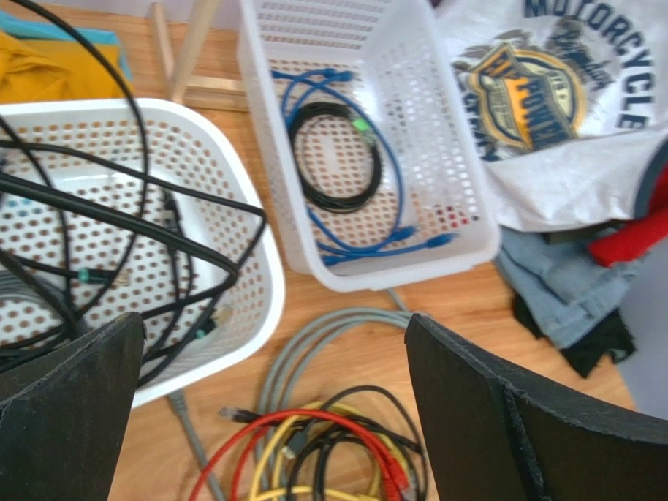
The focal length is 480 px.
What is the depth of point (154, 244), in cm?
45.8
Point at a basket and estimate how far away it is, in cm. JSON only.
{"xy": [369, 37], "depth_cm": 61.4}
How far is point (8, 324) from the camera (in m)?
0.379
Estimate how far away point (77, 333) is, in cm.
38.6
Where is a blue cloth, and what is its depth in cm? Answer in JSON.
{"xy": [571, 289], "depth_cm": 63.4}
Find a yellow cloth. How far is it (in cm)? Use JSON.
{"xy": [34, 70], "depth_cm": 42.3}
